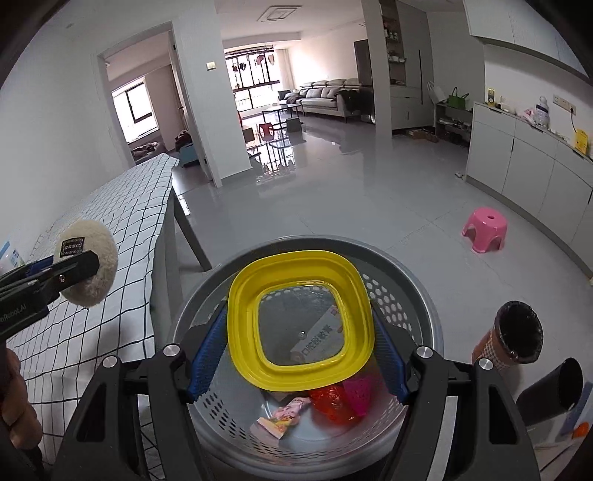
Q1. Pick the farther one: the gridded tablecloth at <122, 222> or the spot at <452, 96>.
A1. the spot at <452, 96>

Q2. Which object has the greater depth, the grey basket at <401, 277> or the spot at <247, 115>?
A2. the spot at <247, 115>

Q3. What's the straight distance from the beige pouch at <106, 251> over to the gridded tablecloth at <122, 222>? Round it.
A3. 1 foot

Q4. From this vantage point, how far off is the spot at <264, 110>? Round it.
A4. 15 feet

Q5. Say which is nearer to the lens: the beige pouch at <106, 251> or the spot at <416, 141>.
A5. the beige pouch at <106, 251>

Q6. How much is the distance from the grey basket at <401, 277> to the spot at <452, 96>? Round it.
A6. 13 feet

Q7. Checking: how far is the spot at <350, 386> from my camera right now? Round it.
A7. 1 foot

